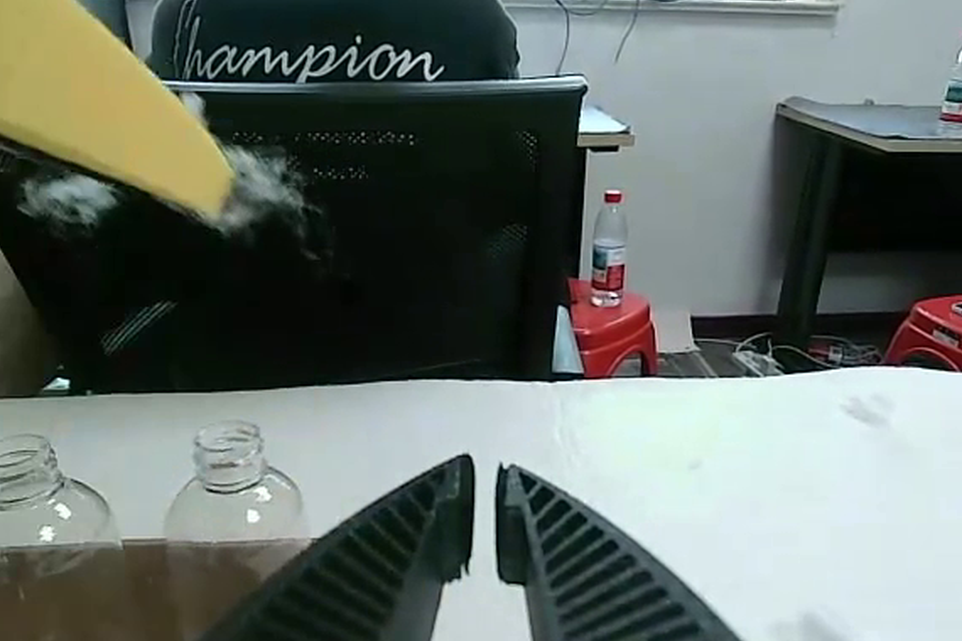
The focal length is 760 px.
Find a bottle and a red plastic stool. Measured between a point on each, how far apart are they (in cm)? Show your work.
Bottle: pixel (610, 233), depth ≈ 142.9 cm
Red plastic stool: pixel (610, 334), depth ≈ 146.4 cm
Gap in the image plane ≈ 18.9 cm
Depth gap = 146.4 - 142.9 = 3.5 cm
Total distance = √(gap in the image plane² + depth gap²) = √(18.9² + 3.5²) = 19.2 cm
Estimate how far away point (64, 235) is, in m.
0.587
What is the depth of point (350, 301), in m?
0.638
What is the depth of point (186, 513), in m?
0.213
